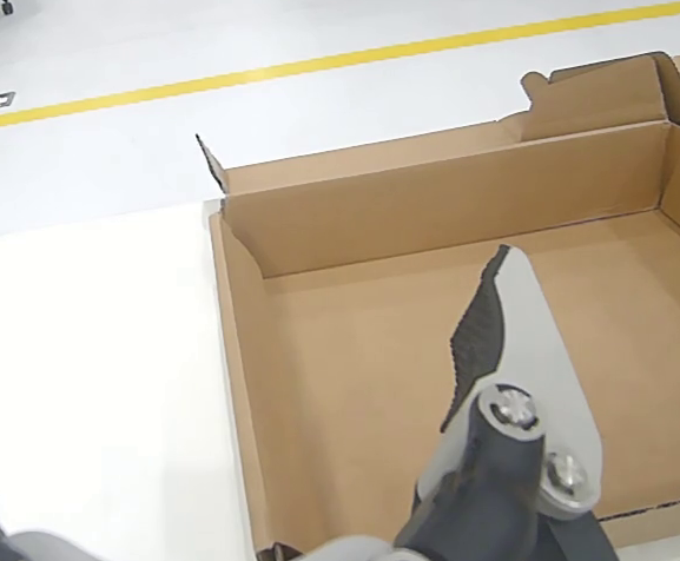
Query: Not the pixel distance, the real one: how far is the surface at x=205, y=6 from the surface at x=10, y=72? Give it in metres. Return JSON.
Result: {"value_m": 0.96}
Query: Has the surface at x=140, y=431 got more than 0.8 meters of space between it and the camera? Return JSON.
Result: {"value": false}
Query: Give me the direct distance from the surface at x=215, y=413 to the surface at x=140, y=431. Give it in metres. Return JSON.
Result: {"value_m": 0.05}
